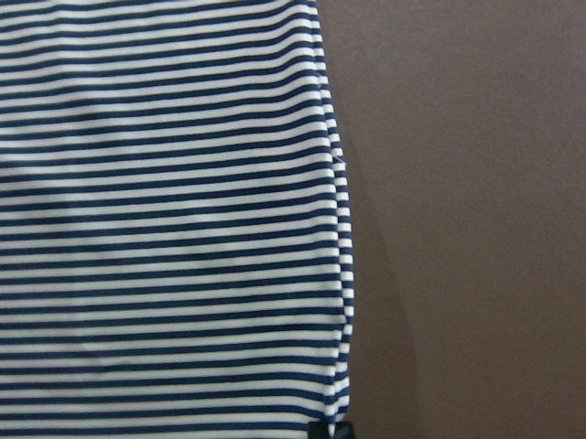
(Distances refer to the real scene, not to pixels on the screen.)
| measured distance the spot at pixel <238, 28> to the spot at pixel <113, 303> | 5.2in |
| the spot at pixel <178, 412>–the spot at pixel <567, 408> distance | 6.1in |
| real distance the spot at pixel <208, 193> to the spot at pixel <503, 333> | 5.3in |
